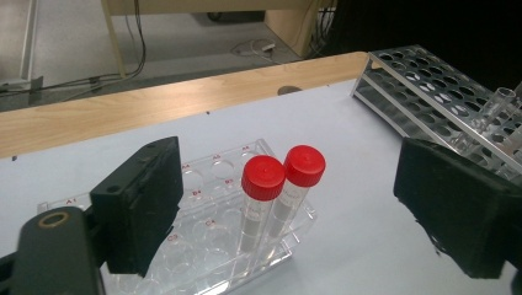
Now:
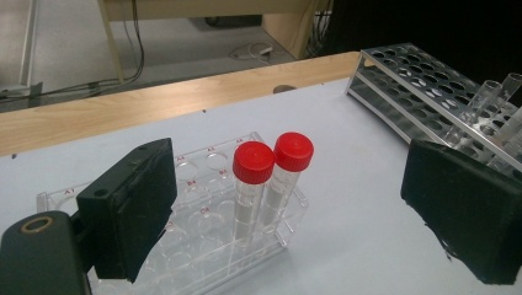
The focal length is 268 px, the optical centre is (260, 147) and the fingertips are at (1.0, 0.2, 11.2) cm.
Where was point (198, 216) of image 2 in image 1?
[203, 227]
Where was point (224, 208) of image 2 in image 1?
[230, 216]
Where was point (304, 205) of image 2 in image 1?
[312, 217]
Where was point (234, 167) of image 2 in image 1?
[243, 182]
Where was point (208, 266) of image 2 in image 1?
[212, 276]
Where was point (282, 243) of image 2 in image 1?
[288, 253]
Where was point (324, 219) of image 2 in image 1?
[330, 227]
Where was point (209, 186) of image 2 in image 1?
[214, 193]
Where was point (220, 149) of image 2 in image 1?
[226, 156]
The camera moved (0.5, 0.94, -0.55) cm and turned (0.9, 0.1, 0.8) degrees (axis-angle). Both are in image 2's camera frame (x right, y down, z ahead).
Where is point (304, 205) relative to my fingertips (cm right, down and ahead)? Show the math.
Same point in image 1: (312, 217)
Lens distortion: small
Corrected for the turn = (312, 217) rotated by (-0.9, -0.1, -0.8) degrees = (313, 221)
Parallax in y = 221 - 205 = 16 px
Pixels from centre = 221 - 147 = 74 px
Depth = (focal length × move down - pixels from centre × move ahead) / parallax = (268 × 0.94 - 74 × (-0.55)) / 16 = (251.92 - (-40.7)) / 16 = 292.62 / 16 = 18.3 cm
Right of the camera = (x - centre x) × depth / focal length = (304 - 260) × 18.3 / 268 = 3.0 cm
Down from the camera = (y - centre y) × depth / focal length = (205 - 147) × 18.3 / 268 = 4.0 cm
Offset = (right, down, depth) - fingertips = (3.0, 4.0, 18.3) - (1.0, 0.2, 11.2) = (2.0, 3.8, 7.1) cm
Would closing now pinch that exact spot? no
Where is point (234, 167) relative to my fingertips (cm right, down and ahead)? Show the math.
Same point in image 1: (243, 182)
Lens distortion: small
Corrected for the turn = (243, 182) rotated by (-0.9, -0.1, -0.8) degrees = (243, 187)
Parallax in y = 187 - 167 = 20 px
Pixels from centre = 187 - 147 = 40 px
Depth = (focal length × move down - pixels from centre × move ahead) / parallax = (268 × 0.94 - 40 × (-0.55)) / 20 = (251.92 - (-22)) / 20 = 273.92 / 20 = 13.7 cm
Right of the camera = (x - centre x) × depth / focal length = (234 - 260) × 13.7 / 268 = -1.3 cm
Down from the camera = (y - centre y) × depth / focal length = (167 - 147) × 13.7 / 268 = 1.0 cm
Offset = (right, down, depth) - fingertips = (-1.3, 1.0, 13.7) - (1.0, 0.2, 11.2) = (-2.3, 0.8, 2.5) cm
Would closing now pinch that exact spot? no
